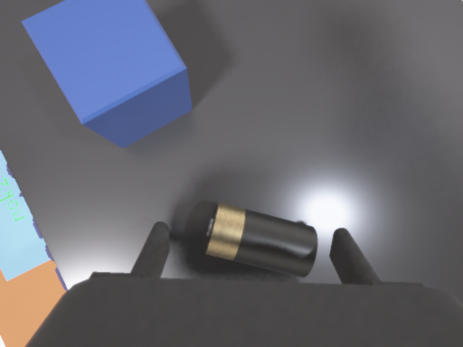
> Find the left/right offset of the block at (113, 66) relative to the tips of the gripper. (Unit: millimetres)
Left: 51 millimetres.
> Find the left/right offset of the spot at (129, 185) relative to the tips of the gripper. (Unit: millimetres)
Left: 63 millimetres.
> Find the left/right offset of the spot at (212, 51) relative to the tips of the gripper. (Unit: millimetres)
Left: 20 millimetres.
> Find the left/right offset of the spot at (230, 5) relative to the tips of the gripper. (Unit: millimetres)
Left: 11 millimetres.
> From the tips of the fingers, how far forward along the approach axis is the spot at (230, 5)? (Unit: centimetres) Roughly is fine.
7 centimetres.
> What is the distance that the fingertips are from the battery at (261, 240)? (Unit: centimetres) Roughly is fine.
1 centimetre.
